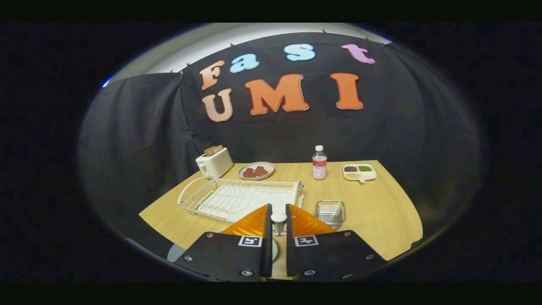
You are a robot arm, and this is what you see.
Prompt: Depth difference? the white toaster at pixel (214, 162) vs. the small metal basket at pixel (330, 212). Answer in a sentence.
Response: From the viewpoint, the white toaster at pixel (214, 162) is farther than the small metal basket at pixel (330, 212) by approximately 33.2 cm.

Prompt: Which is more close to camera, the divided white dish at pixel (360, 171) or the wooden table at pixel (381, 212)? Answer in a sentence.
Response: Depth-wise, of the divided white dish at pixel (360, 171) and the wooden table at pixel (381, 212), the nearer is the wooden table.

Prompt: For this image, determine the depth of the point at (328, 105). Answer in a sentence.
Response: The point at (328, 105) lies at roughly 69.2 cm from the camera.

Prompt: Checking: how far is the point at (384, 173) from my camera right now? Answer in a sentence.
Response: The point at (384, 173) has a depth from the camera of 50.9 cm.

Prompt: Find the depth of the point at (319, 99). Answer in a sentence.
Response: From the viewpoint of this photo, the point at (319, 99) is 68.9 cm away.

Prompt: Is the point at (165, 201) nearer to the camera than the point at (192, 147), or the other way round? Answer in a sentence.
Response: Checking the point at (192, 147) against the point at (165, 201), the one with less depth is the point at (165, 201).

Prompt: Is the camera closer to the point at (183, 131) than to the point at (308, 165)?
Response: no

